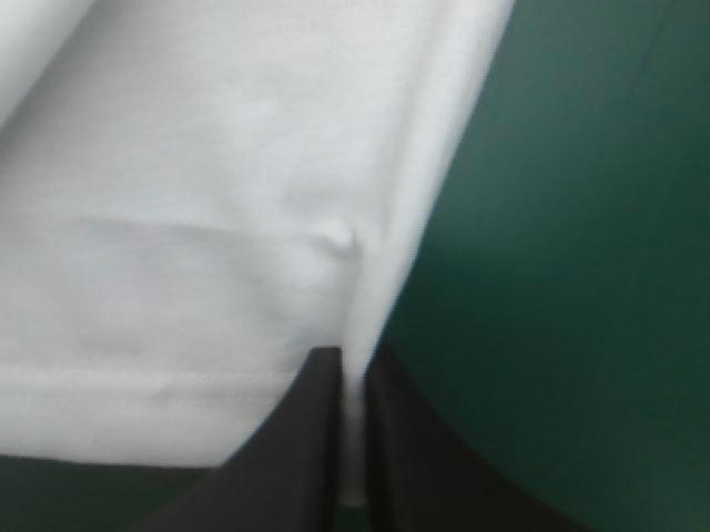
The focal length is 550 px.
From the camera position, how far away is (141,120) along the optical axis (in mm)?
103

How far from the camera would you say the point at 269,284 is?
0.360 feet

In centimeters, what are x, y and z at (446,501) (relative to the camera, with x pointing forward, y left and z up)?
(6.4, -1.1, -3.0)

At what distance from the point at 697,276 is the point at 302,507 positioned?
0.087 m

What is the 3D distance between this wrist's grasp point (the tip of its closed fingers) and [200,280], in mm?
40

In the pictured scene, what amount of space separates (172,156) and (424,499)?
0.074m

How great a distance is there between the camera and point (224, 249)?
10.8 cm

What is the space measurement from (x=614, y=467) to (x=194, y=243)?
0.100 metres

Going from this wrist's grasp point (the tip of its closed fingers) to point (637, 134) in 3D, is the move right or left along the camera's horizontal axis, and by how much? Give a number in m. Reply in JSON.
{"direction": "right", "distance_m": 0.050}

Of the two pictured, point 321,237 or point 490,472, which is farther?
point 321,237

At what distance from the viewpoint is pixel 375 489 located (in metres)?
0.095

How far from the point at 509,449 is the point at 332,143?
2.88 inches

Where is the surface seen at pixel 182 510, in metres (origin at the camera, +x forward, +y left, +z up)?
(0.062, 0.019, -0.030)

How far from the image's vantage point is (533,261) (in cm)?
10.4

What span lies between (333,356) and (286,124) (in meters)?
0.046

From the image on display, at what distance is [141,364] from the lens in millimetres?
115

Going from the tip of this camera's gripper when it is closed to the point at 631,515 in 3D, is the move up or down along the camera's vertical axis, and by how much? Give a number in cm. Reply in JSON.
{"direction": "down", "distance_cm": 3.0}

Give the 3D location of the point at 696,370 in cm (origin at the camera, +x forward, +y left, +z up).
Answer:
(11.3, -7.1, -2.7)

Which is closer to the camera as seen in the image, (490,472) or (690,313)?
(490,472)

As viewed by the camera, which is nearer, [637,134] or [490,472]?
[490,472]

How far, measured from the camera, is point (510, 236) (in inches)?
4.05

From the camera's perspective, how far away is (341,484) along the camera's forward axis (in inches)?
4.46

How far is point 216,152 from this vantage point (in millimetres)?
103

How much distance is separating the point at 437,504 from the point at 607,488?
0.077 metres

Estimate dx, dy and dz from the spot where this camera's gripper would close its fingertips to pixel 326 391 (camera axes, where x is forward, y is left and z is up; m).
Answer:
(-0.026, 0.006, 0.005)
